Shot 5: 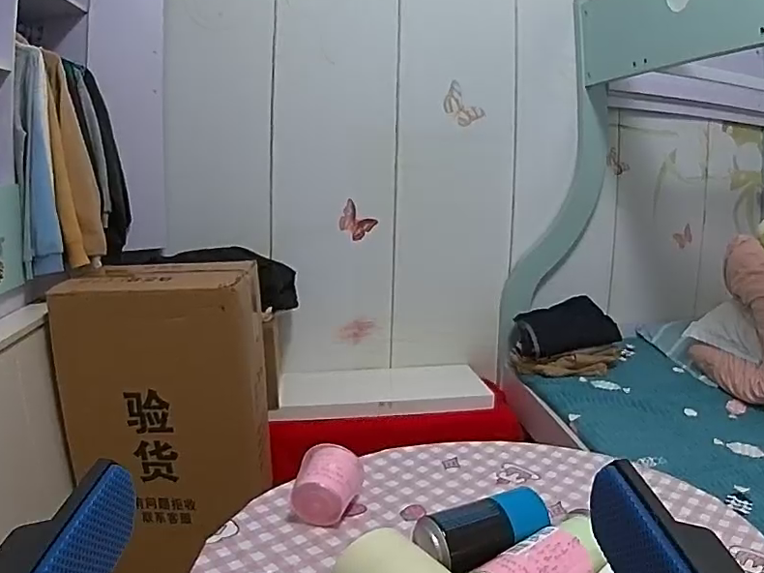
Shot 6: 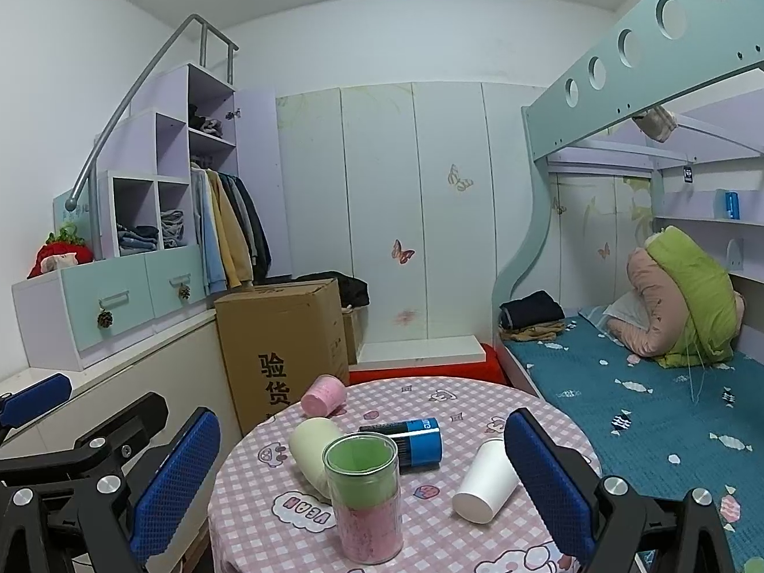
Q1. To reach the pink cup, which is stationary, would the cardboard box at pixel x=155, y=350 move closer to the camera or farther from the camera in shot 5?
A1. Closer.

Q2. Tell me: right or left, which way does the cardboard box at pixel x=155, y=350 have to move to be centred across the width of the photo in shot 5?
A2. Right.

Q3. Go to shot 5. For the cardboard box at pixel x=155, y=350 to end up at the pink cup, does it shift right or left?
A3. Right.

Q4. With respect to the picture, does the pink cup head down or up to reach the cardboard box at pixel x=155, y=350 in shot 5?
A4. Up.

